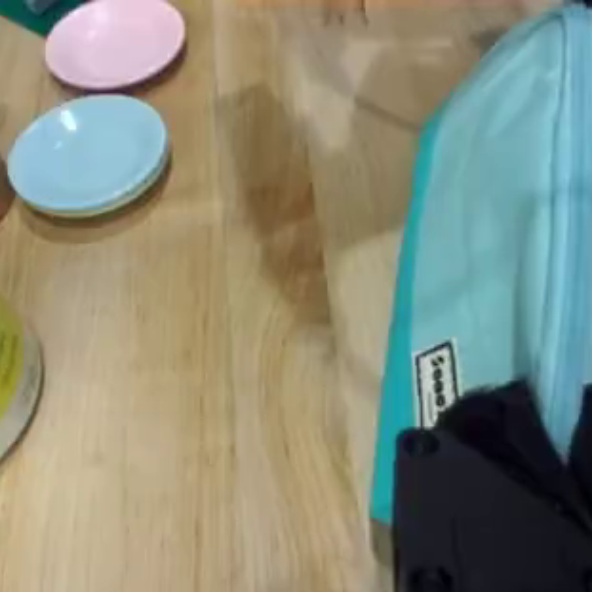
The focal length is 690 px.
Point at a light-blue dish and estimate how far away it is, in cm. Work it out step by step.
Position in the image: (86, 155)
Edges: (10, 155), (164, 155)
Size in the image = 164 − 10 = 154 px
Real size ≈ 7.7 cm
Distance = focal length × real size ÷ size in the image = 690 × 7.7 ÷ 154 = 34.5 cm
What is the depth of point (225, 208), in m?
0.34
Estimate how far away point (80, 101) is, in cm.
36.4
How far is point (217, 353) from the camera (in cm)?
30.3
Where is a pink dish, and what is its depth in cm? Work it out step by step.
Position in the image: (115, 40)
Edges: (46, 45), (181, 45)
Size in the image = 181 − 46 = 135 px
Real size ≈ 7.8 cm
Distance = focal length × real size ÷ size in the image = 690 × 7.8 ÷ 135 = 39.9 cm
